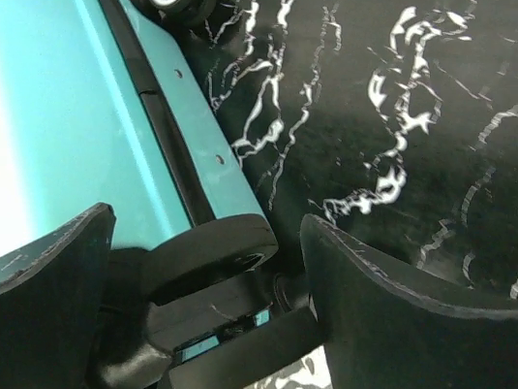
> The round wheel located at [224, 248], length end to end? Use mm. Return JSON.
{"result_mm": 57}
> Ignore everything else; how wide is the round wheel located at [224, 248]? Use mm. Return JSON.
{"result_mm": 24}
